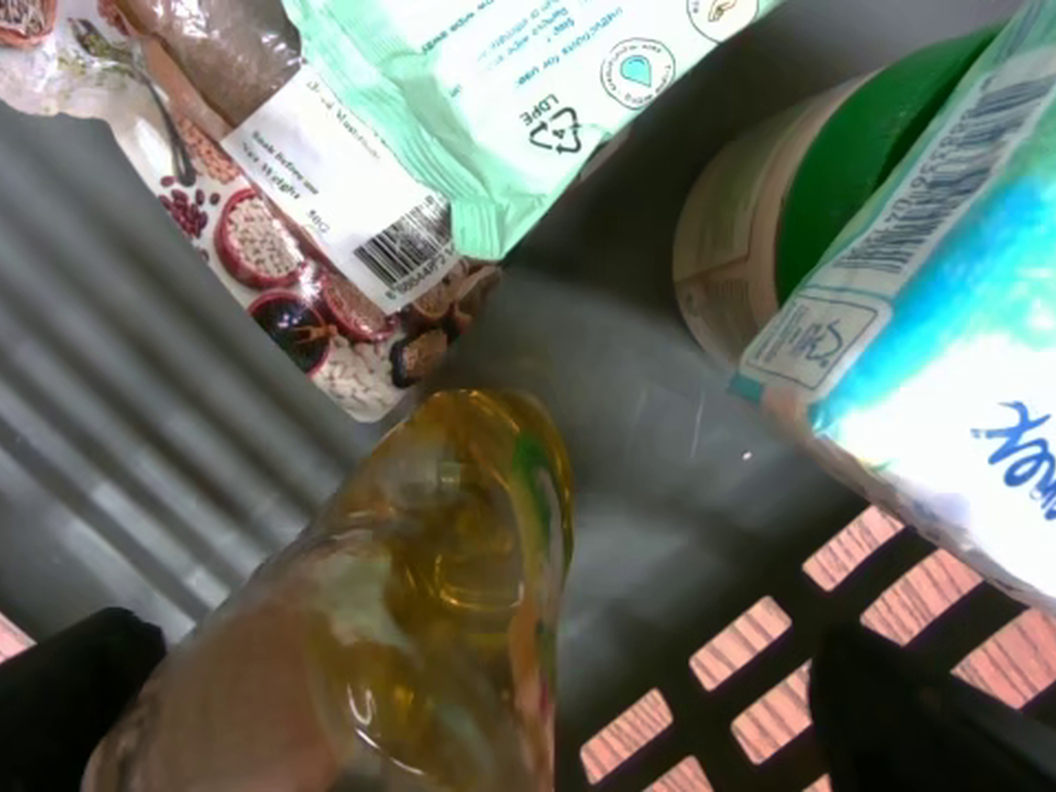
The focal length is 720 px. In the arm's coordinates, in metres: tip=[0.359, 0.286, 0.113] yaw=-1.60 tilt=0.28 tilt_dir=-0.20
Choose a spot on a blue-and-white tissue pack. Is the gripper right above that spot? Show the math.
Blue-and-white tissue pack: at (964, 361)
Going straight down, the gripper lands at: (459, 463)
Offset right in the image: about 0.048 m
Offset up in the image: about 0.041 m
Image right, in the arm's axes = (cos(yaw), sin(yaw)) = (cos(-1.60), sin(-1.60)) = (-0.029, -1.000)
Image up, in the arm's axes = (-sin(yaw), cos(yaw)) = (1.000, -0.029)
Move = offset right * image right + offset up * image up = 0.048 * (-0.029, -1.000) + 0.041 * (1.000, -0.029) = (0.040, -0.049) m
Goal = tip + move = (0.359, 0.286) + (0.040, -0.049) = (0.399, 0.237) m
Length of the move = sqrt(0.040^2 + (-0.049)^2) = 0.063 m
Lined up (within 0.02 m)? 0.063 >= 0.02, so no
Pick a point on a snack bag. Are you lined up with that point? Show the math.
Snack bag: at (313, 227)
Going straight down, the gripper lands at: (459, 463)
Offset right in the image: about -0.030 m
Offset up in the image: about 0.057 m
Image right, in the arm's axes = (cos(yaw), sin(yaw)) = (cos(-1.60), sin(-1.60)) = (-0.029, -1.000)
Image up, in the arm's axes = (-sin(yaw), cos(yaw)) = (1.000, -0.029)
Move = offset right * image right + offset up * image up = -0.030 * (-0.029, -1.000) + 0.057 * (1.000, -0.029) = (0.058, 0.028) m
Goal = tip + move = (0.359, 0.286) + (0.058, 0.028) = (0.417, 0.314) m
Length of the move = sqrt(0.058^2 + 0.028^2) = 0.064 m
Lined up (within 0.02 m)? 0.064 >= 0.02, so no
